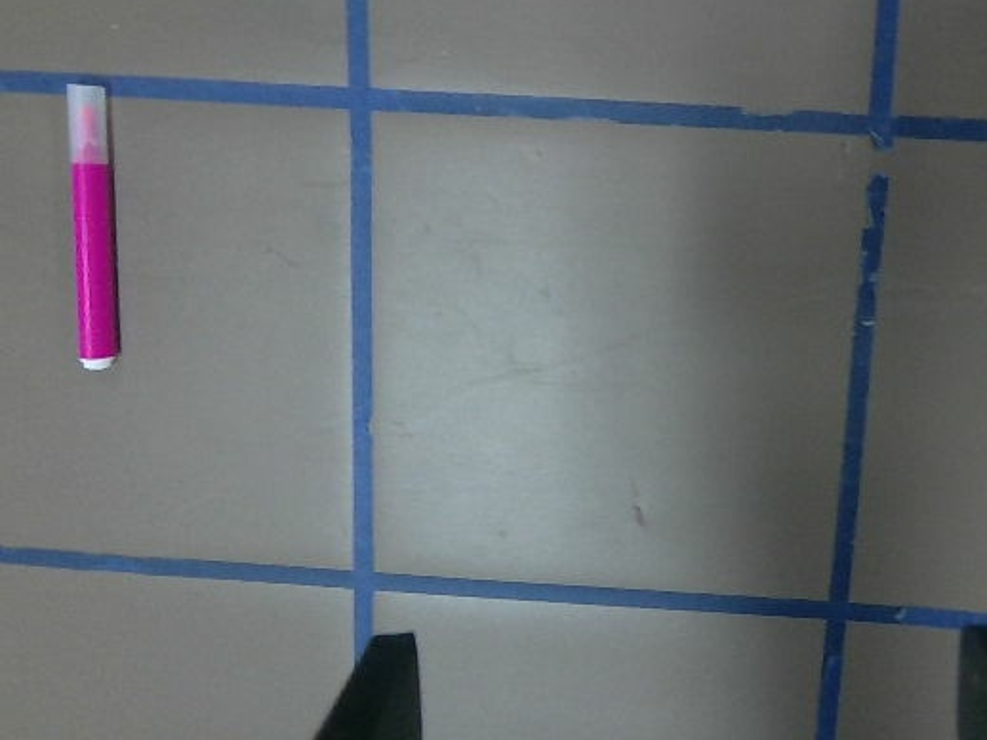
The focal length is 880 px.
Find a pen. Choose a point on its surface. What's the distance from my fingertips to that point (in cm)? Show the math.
Where the fingertips would meet: at (683, 648), depth ≈ 16.0 cm
Pen: at (86, 100), depth ≈ 40.5 cm
Ahead = object depth - fingertip depth = 40.5 - 16.0 = 24.5 cm
Right of the fingertips ≈ -25.5 cm
Down from the fingertips ≈ -16.4 cm
Total distance = √(ahead² + right² + down²) = √(24.5² + (-25.5)² + (-16.4)²) = 39.0 cm
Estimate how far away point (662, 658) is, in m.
0.458
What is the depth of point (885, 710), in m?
0.460
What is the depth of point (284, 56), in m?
0.406
